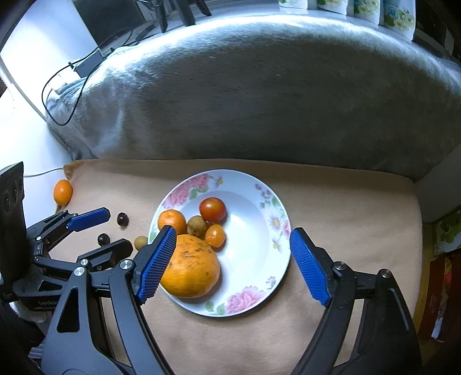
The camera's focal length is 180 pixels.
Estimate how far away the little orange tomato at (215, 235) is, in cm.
21.3
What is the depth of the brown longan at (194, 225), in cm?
21.3
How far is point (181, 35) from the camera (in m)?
0.113
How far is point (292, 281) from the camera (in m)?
0.172
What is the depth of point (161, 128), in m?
0.199
